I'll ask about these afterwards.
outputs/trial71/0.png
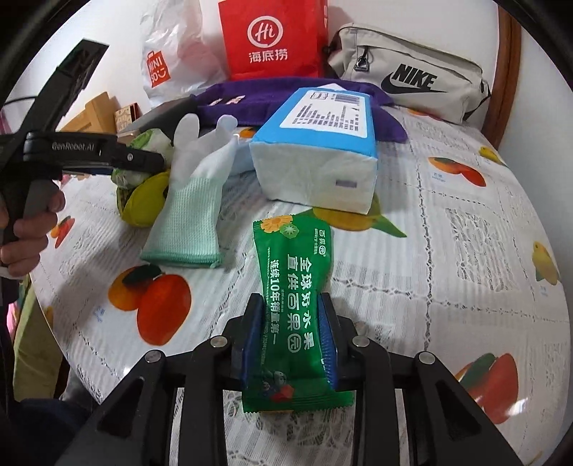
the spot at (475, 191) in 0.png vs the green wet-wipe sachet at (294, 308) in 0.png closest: the green wet-wipe sachet at (294, 308) in 0.png
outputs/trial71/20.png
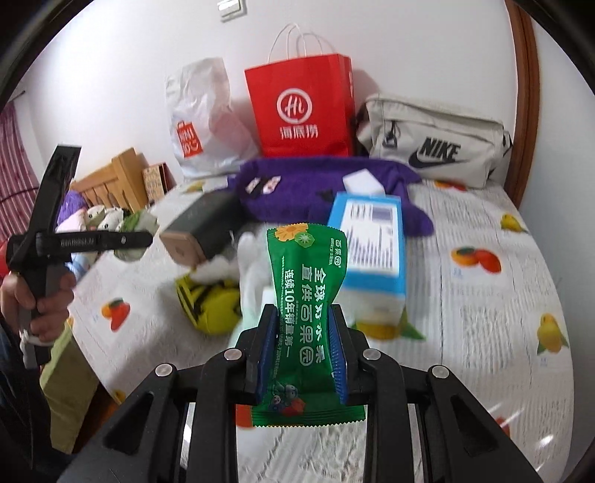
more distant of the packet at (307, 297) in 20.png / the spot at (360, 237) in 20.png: the spot at (360, 237) in 20.png
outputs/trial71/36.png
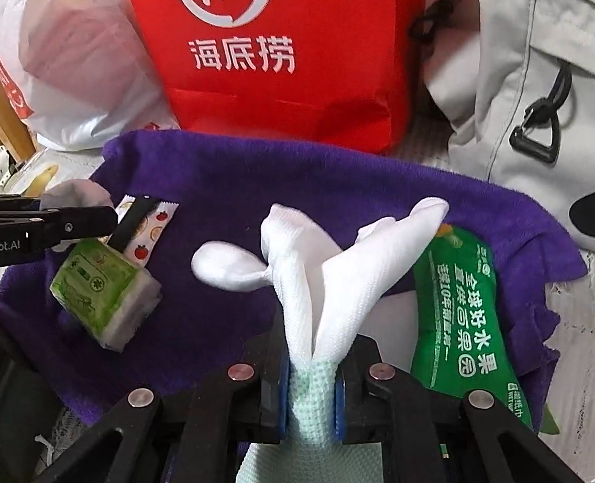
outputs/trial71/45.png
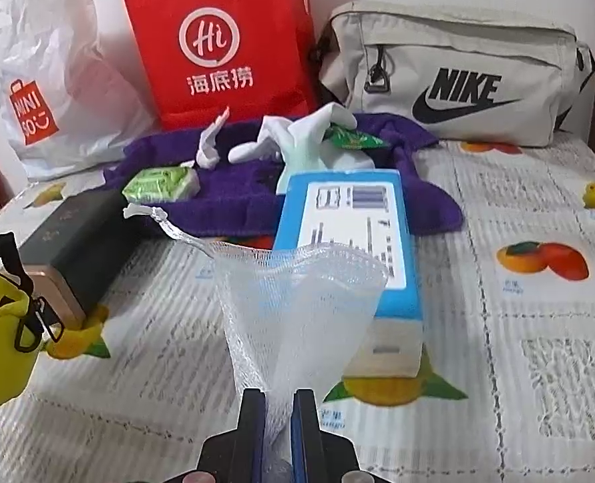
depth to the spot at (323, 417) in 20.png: 8 cm
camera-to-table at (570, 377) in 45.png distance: 21 cm
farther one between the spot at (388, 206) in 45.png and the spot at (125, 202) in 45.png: the spot at (125, 202) in 45.png
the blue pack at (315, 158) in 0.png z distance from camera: 14 cm
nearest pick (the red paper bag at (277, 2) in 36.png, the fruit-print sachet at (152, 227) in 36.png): the red paper bag
